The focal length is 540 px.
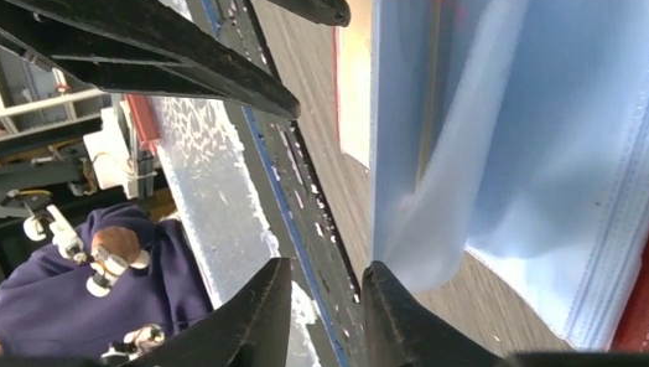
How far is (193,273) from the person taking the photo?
3.719 ft

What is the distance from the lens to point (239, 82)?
16.1cm

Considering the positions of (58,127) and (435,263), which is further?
(58,127)

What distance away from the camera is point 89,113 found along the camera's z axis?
12.636 ft

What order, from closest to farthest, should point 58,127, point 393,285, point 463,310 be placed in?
1. point 393,285
2. point 463,310
3. point 58,127

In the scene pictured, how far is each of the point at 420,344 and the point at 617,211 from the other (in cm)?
6.2

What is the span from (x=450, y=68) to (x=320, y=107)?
0.415 feet

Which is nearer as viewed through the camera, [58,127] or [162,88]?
[162,88]

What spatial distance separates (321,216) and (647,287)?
0.205 m

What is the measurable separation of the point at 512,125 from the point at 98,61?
126mm

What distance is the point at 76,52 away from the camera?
0.170m

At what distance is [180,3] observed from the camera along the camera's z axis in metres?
0.437

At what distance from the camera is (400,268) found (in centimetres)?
14.7

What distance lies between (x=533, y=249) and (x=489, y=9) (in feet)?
0.211

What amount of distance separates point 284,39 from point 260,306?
0.682 feet

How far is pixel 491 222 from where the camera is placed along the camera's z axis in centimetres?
15.9

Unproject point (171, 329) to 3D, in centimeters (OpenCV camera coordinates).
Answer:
(-32.3, 30.8, 112.4)

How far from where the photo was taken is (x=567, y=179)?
127 mm

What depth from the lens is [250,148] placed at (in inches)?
15.13

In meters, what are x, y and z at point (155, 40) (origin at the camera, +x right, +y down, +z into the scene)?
(-0.045, -0.038, 0.146)

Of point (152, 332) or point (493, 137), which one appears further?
point (152, 332)

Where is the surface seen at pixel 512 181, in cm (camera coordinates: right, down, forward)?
(5.1, 0.0, 14.6)

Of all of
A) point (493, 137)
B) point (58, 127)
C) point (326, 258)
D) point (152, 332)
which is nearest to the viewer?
point (493, 137)
